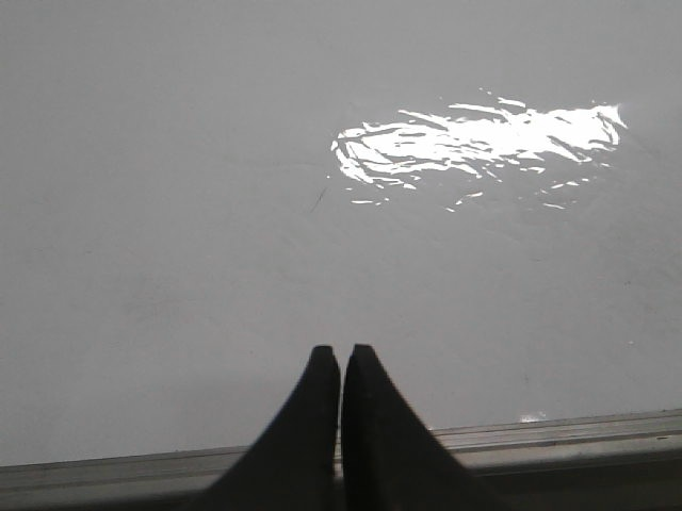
Please tell me whether point 637,33 or point 593,361 is farther from the camera. Point 637,33.
Distance from camera to point 459,108: does it exceed 6 in? Answer yes or no. Yes.
How distant is point 187,289 from the whiteboard near 159,213? 1.8 in.
Depth check: which is nearer the camera, point 408,410 or the whiteboard near 159,213? Point 408,410.
Less than 7 in between the lens and point 187,289? Answer yes or no. No.
What is the depth value of point 393,23? 12.6 in.
Depth of point 358,319 from the viewer? 10.2 in.
